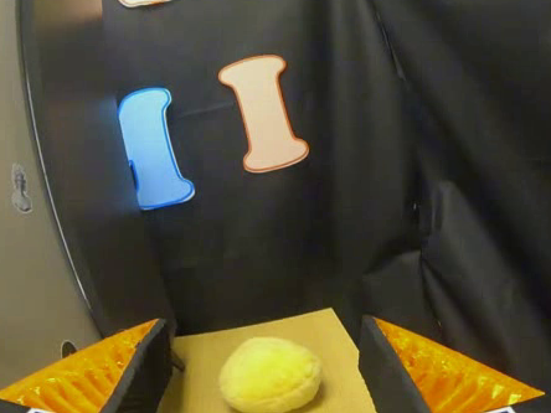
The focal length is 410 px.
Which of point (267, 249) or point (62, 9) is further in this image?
point (267, 249)

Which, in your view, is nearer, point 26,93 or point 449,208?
point 26,93

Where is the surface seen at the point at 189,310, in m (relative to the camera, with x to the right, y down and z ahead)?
(-0.191, 0.272, 0.856)

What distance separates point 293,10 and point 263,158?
38.1cm

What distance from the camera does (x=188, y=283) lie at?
84.7 centimetres

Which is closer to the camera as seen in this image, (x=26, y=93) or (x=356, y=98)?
(x=26, y=93)

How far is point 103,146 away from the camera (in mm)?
488

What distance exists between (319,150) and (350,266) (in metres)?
0.296

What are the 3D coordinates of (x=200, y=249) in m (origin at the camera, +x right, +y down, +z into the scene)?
(-0.160, 0.109, 0.841)

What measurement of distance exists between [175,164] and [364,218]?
41.4cm

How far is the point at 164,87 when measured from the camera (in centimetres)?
77.4

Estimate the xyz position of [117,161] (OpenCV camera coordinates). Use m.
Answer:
(-0.231, -0.070, 0.543)

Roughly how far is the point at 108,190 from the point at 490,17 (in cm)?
65.1

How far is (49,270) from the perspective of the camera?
313 millimetres

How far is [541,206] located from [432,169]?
0.259 metres

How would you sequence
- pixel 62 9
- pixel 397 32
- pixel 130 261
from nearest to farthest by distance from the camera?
pixel 62 9 < pixel 130 261 < pixel 397 32

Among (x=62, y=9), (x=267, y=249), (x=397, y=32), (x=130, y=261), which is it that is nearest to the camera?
(x=62, y=9)

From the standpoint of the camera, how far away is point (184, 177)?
0.810 metres

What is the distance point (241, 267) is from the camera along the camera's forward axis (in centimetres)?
85.9

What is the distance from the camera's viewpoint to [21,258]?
27.5cm

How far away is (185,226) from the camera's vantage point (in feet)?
2.716

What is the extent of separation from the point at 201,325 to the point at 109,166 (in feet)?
1.713

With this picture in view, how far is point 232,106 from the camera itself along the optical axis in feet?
2.625
